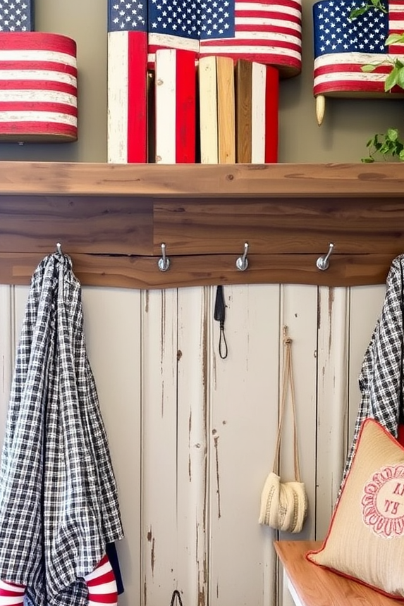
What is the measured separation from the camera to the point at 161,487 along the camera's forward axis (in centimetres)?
221

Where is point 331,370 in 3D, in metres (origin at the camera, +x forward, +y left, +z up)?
(2.22, -0.35, -0.18)

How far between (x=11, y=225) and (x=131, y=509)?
32.5 inches

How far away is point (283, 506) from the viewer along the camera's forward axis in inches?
85.0

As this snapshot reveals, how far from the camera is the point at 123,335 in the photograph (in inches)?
85.8

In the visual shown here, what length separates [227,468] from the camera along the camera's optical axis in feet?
7.30

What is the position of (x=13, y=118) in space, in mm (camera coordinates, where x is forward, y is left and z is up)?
(1946, 453, 444)

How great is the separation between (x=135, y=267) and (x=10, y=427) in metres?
0.52

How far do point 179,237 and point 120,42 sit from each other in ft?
1.68

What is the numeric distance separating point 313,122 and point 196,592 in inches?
51.6

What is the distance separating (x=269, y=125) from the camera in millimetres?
2035

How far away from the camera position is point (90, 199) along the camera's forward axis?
6.96ft

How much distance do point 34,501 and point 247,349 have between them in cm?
68

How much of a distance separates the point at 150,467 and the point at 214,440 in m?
0.19

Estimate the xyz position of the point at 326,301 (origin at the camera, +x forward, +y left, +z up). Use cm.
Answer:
(220, -33, 0)

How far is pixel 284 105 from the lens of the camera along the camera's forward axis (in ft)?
7.11

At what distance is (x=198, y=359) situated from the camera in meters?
2.20

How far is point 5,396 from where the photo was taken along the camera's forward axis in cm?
218
